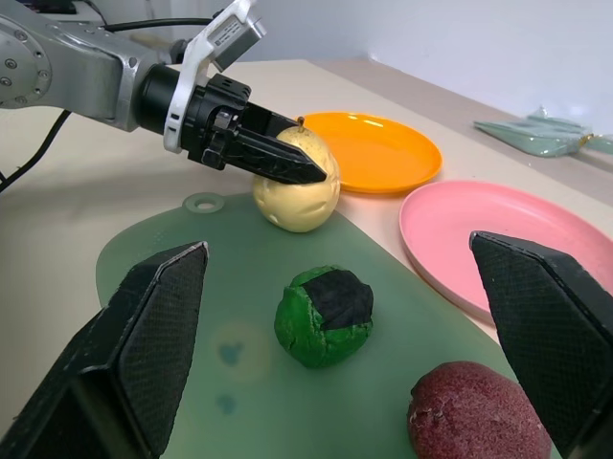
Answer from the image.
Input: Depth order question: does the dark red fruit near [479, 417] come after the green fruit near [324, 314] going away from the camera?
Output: no
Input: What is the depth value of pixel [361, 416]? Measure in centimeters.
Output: 21 centimeters
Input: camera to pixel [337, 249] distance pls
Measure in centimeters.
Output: 32 centimeters
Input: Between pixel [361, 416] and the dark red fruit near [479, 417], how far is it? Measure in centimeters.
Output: 7 centimeters
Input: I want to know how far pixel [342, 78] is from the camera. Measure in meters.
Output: 0.76 meters
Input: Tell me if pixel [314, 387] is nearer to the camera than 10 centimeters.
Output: no
